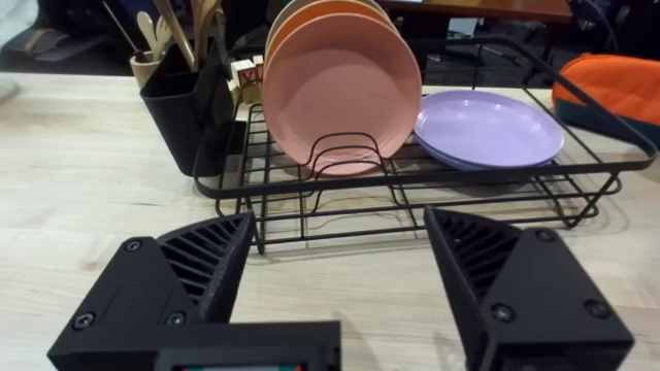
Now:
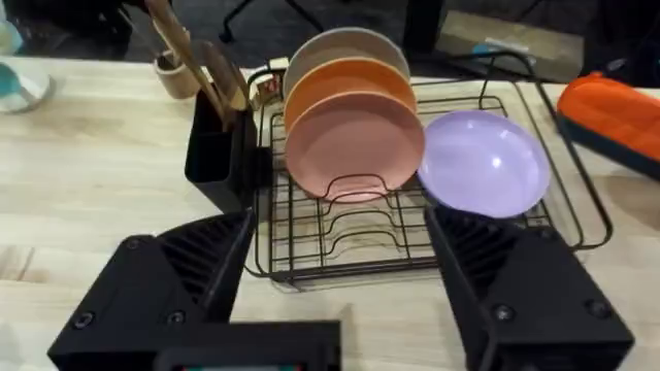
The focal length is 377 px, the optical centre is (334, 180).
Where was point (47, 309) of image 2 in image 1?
out of view
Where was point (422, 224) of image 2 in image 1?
[424, 193]
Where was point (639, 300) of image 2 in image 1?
out of view
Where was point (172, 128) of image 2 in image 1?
[141, 120]
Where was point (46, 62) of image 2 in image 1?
[20, 75]
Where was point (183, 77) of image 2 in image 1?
hidden
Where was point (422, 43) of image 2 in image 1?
hidden
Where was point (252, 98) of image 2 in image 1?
[231, 90]
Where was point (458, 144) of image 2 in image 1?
[455, 120]
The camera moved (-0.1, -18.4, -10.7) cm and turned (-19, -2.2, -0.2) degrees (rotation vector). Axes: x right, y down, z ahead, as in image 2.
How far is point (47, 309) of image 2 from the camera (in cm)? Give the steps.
Match in image 1: out of view, so can't triangulate
Depth ~ 47.1 cm
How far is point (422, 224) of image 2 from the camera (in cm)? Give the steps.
Match in image 1: (424, 193)
Lens distortion: small
Corrected for the turn = (424, 193) rotated by (19, 2.2, 0.2) degrees = (444, 64)
Parallax in y = 64 - 224 = -160 px
Pixels from centre = 64 - 180 = -116 px
Depth = (focal length * move down - pixels from centre * move ahead) / parallax = (377 * (-18.4) - (-116) * (-10.7)) / (-160) = (-6936.8 - 1241.2) / (-160) = -8178 / (-160) = 51.1 cm
